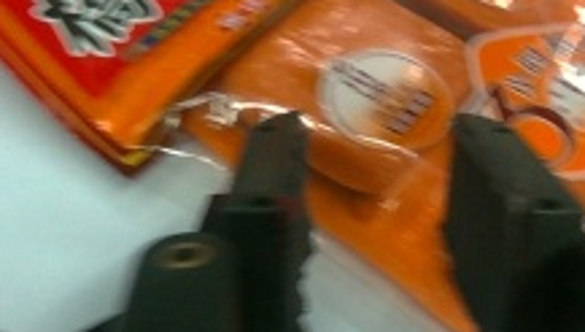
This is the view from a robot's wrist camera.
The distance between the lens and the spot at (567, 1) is 17.7 centimetres.
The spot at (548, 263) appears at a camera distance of 7.5 centimetres.
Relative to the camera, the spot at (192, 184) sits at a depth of 16.6 centimetres.
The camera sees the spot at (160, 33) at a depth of 17.5 centimetres.
